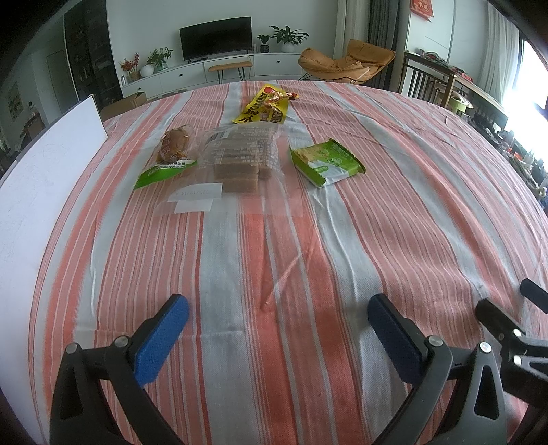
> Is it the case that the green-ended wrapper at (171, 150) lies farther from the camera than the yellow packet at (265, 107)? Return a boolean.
False
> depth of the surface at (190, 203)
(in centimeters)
14.6
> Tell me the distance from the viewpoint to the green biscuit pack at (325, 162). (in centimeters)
15.4
